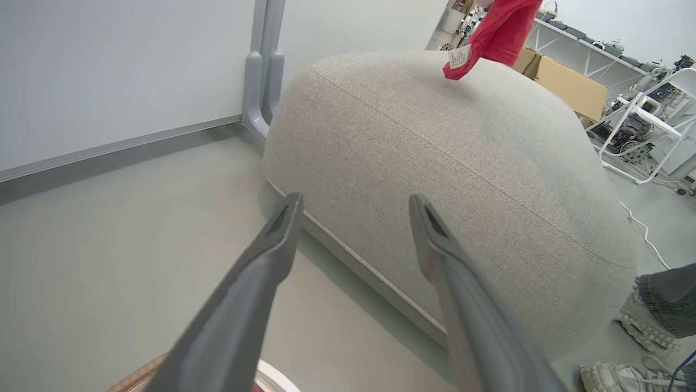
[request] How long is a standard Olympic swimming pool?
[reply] 50 metres
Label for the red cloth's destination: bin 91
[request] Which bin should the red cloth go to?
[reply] Bin 91
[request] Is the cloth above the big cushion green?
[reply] No, it's red.
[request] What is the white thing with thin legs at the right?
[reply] It is a folding chair.
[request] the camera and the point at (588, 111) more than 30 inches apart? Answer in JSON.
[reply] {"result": true}
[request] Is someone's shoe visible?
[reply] Yes, shoes can be seen at the lower right.
